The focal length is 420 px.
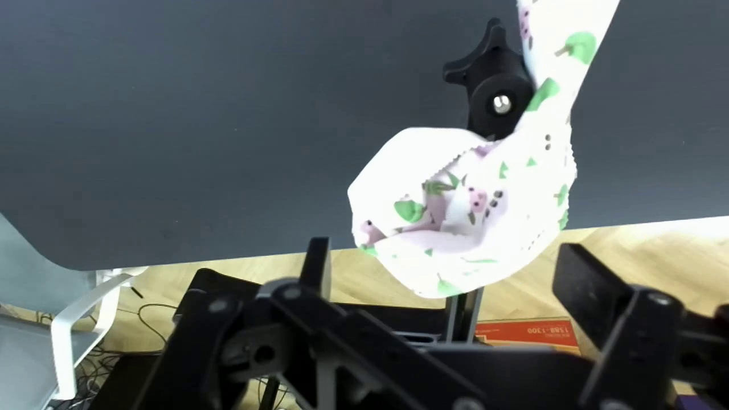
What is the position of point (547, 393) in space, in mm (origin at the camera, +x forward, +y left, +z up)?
(84, -36, -37)

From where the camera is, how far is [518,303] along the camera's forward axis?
1.64 meters

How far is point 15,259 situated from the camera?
107.5 cm

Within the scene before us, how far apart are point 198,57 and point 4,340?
1.26m

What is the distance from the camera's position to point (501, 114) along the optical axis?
17.0cm

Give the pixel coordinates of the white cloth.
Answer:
(472, 228)

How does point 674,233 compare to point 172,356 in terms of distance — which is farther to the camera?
point 674,233

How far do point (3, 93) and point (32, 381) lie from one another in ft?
3.27

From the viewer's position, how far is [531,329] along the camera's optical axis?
160.9 cm

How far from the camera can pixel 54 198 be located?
0.56m

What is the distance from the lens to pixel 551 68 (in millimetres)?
152

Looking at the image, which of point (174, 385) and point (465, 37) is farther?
point (465, 37)

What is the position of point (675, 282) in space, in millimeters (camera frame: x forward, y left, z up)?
(1439, -1062, -261)

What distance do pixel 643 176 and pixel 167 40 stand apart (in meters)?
0.52

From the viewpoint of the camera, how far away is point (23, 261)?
1075 millimetres

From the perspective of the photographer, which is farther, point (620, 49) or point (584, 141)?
point (584, 141)

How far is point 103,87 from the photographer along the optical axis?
448 mm

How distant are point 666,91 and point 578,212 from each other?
0.512 feet
